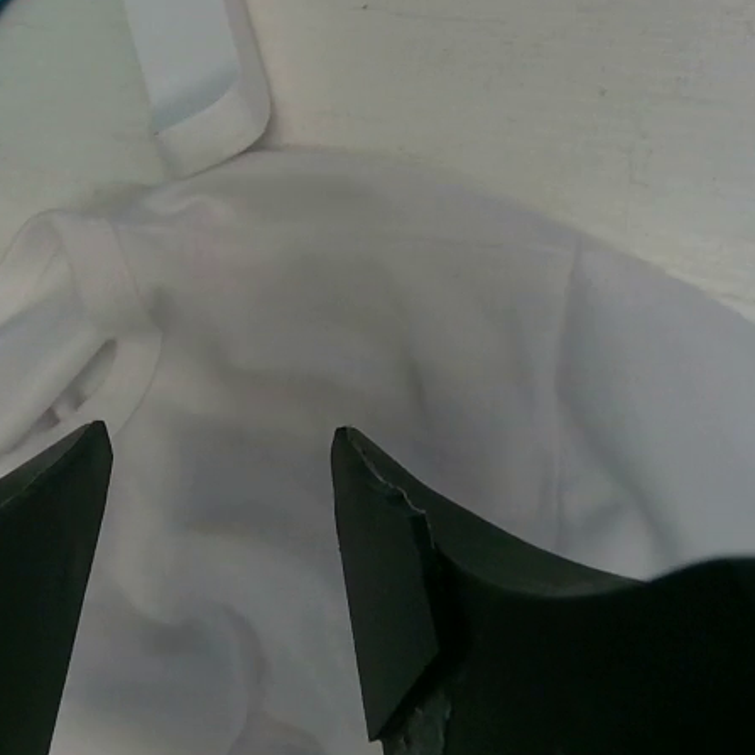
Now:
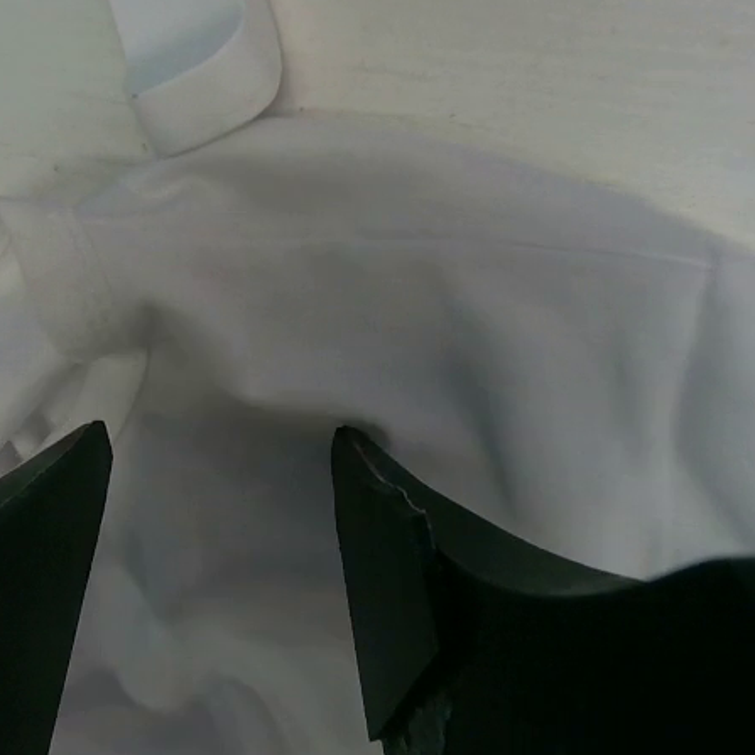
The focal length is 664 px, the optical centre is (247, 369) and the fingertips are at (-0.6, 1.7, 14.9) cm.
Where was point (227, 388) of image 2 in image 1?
[225, 360]
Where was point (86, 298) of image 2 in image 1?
[118, 288]
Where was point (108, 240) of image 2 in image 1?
[135, 243]
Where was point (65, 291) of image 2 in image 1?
[101, 283]
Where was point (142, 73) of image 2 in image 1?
[162, 116]
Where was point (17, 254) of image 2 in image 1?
[66, 254]
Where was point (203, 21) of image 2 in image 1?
[208, 77]
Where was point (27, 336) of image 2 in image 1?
[70, 320]
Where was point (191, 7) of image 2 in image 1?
[200, 67]
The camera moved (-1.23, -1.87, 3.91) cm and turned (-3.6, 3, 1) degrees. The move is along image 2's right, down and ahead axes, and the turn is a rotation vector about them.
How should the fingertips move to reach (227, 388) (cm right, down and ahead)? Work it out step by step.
In image 1: (225, 360)
Lens distortion: small
With the camera's turn undone = (225, 360) rotated by (3.6, -3, -1) degrees = (189, 319)
Parallax in y = 319 - 388 = -69 px
Pixels from centre = 319 - 369 = -50 px
Depth = (focal length · move down - pixels from centre · move ahead) / parallax = (664 · (-1.87) - (-50) · 3.91) / (-69) = (-1241.68 - (-195.5)) / (-69) = -1046.18 / (-69) = 15.2 cm
Right of the camera = (x - centre x) · depth / focal length = (227 - 247) · 15.2 / 664 = -0.5 cm
Down from the camera = (y - centre y) · depth / focal length = (388 - 369) · 15.2 / 664 = 0.4 cm
Offset = (right, down, depth) - fingertips = (-0.5, 0.4, 15.2) - (-0.6, 1.7, 14.9) = (0.1, -1.3, 0.3) cm
Is that point where the fingertips would close? maybe
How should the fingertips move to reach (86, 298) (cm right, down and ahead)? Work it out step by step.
In image 1: (118, 288)
Lens distortion: small
With the camera's turn undone = (118, 288) rotated by (3.6, -3, -1) degrees = (78, 247)
Parallax in y = 247 - 298 = -51 px
Pixels from centre = 247 - 369 = -122 px
Depth = (focal length · move down - pixels from centre · move ahead) / parallax = (664 · (-1.87) - (-122) · 3.91) / (-51) = (-1241.68 - (-477.02)) / (-51) = -764.66 / (-51) = 15.0 cm
Right of the camera = (x - centre x) · depth / focal length = (86 - 247) · 15.0 / 664 = -3.6 cm
Down from the camera = (y - centre y) · depth / focal length = (298 - 369) · 15.0 / 664 = -1.6 cm
Offset = (right, down, depth) - fingertips = (-3.6, -1.6, 15.0) - (-0.6, 1.7, 14.9) = (-3.0, -3.3, 0.1) cm
Is that point where the fingertips would close? no
